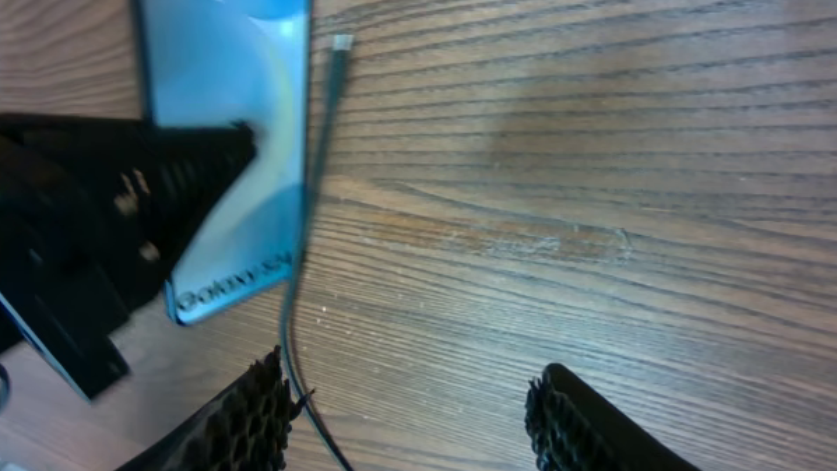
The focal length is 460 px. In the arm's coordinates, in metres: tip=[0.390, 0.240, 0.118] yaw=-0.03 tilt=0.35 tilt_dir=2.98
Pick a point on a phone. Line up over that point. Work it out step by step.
Phone: at (222, 18)
Spot straight below the gripper: (518, 199)
Gap right in the image ≈ -0.114 m
Gap up in the image ≈ 0.075 m
Image right, in the arm's axes = (cos(yaw), sin(yaw)) = (cos(-0.03), sin(-0.03)) = (1.000, -0.030)
Image up, in the arm's axes = (-sin(yaw), cos(yaw)) = (0.030, 1.000)
Move = gap right × image right + gap up × image up = -0.114 × (1.000, -0.030) + 0.075 × (0.030, 1.000) = (-0.112, 0.078) m
New position = tip + move = (0.390, 0.240) + (-0.112, 0.078) = (0.278, 0.318) m
Distance to move = √((-0.112)² + 0.078²) = 0.136 m
Lined up before the move (within 0.02 m)? 0.136 ≥ 0.02, so no
